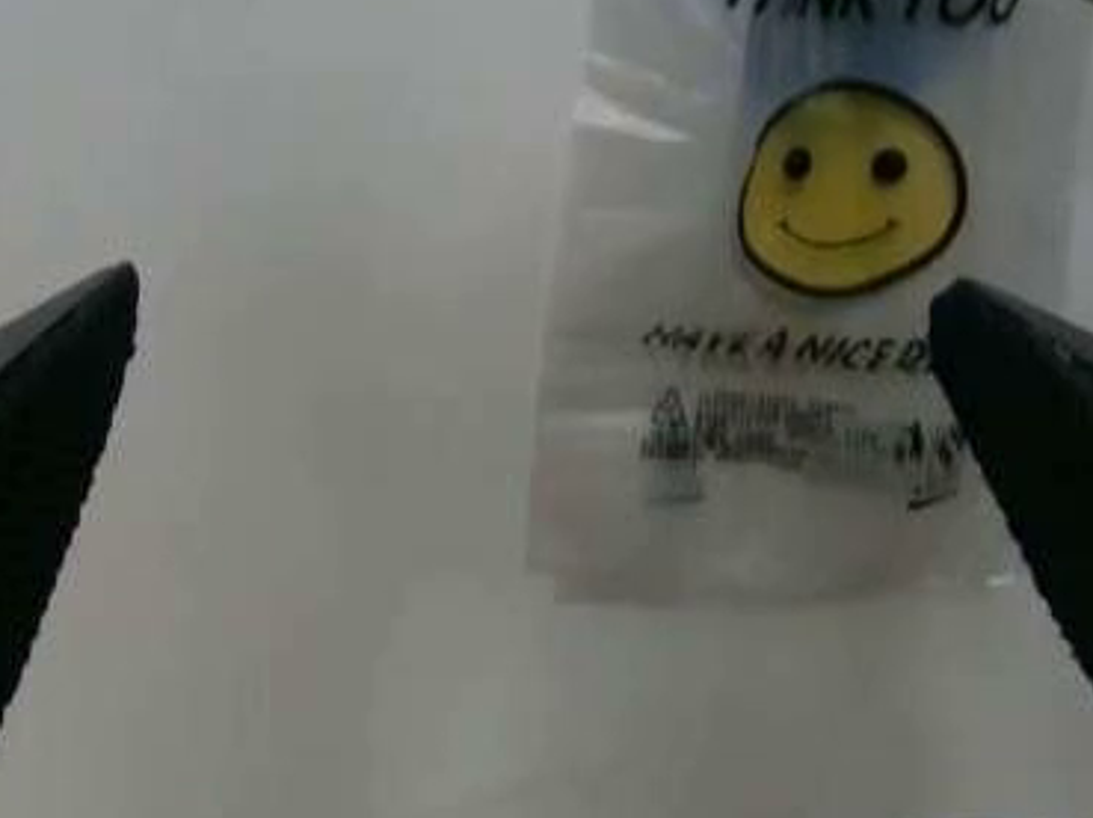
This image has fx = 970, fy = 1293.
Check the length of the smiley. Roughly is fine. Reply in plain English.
0.12 metres end to end.
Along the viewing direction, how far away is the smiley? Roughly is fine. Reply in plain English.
Around 0.49 metres.
